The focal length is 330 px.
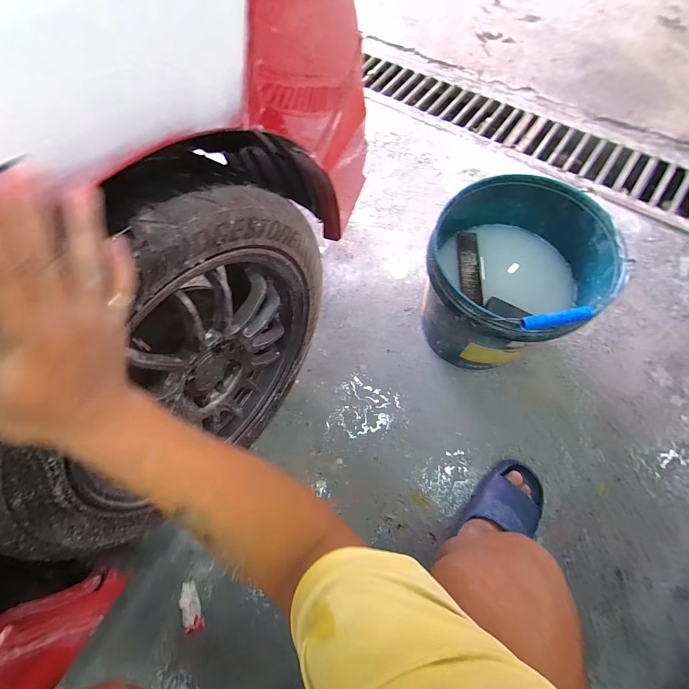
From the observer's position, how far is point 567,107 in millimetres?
1198

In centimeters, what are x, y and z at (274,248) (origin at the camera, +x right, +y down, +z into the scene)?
(-10.3, -14.0, 48.5)

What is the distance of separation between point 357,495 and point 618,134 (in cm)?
144.0

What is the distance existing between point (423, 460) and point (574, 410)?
37.4 centimetres

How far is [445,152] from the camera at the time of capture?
1106 millimetres

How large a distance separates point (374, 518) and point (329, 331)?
45.1 cm

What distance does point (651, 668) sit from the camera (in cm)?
62.3

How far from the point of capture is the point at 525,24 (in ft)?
4.30

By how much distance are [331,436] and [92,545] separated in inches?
18.24

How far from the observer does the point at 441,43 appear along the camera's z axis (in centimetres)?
134.2

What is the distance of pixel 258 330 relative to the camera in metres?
0.57

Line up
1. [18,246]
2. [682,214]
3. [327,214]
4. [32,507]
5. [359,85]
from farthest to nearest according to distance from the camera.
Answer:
[682,214] → [327,214] → [359,85] → [32,507] → [18,246]

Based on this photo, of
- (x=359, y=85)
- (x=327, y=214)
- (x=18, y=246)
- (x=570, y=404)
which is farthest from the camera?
(x=570, y=404)

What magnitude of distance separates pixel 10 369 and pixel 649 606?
3.460 feet

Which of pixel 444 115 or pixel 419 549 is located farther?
pixel 444 115

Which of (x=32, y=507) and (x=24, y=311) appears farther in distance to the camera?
(x=32, y=507)

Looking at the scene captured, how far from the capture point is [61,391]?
0.23 m

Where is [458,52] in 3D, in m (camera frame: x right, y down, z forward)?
(0.449, -1.155, 1.313)

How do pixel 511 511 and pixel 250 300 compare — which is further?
pixel 511 511

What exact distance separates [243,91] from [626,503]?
3.271 ft

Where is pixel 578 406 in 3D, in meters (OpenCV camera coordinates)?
(0.547, 0.144, 0.774)

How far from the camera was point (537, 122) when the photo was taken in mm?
1171

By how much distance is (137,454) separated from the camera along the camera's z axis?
0.851 ft
